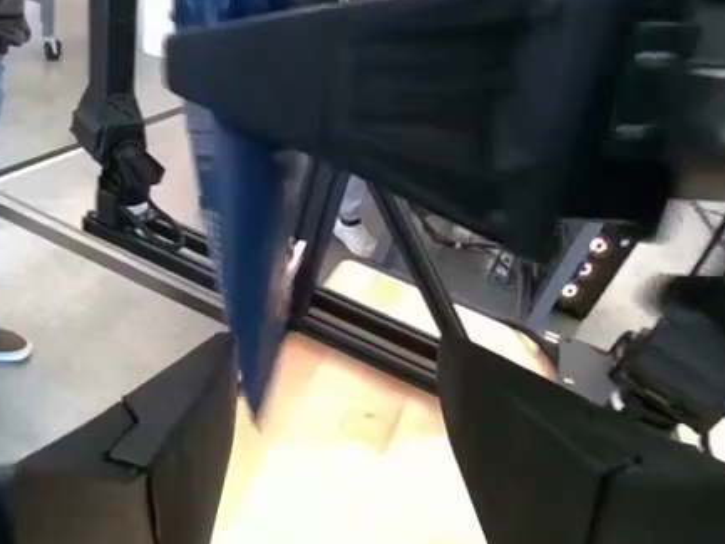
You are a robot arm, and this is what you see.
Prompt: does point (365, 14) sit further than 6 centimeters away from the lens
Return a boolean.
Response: True

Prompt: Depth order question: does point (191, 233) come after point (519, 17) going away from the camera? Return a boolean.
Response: True

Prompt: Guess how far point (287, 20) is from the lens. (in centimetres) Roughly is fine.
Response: 10

